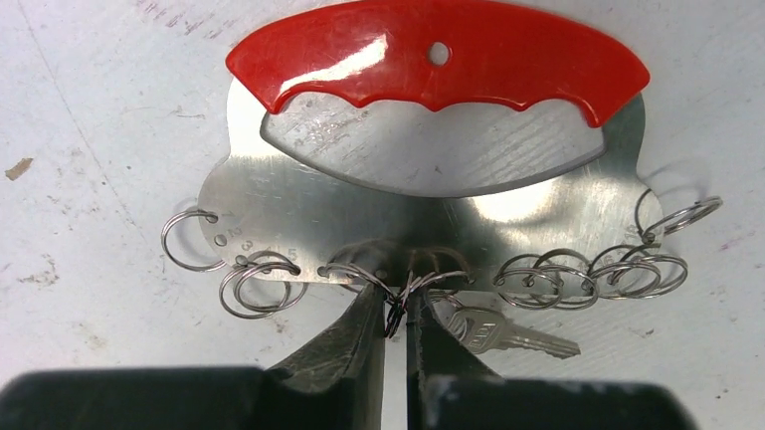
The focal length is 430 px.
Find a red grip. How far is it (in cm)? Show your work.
Pixel: (346, 50)
Edge pixels: (233, 50), (645, 68)
Size in pixels = √((645 − 233)² + (68 − 50)²) = 412 px
True size ≈ 11.6 cm
Depth = focal length × true size / size in pixels = 430 × 11.6 / 412 = 12.1 cm
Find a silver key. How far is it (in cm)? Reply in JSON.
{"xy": [481, 327], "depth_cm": 16.0}
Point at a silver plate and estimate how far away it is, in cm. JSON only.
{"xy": [296, 213], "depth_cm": 14.4}
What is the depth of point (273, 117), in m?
0.131
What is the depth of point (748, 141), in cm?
12.9
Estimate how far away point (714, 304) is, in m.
0.154
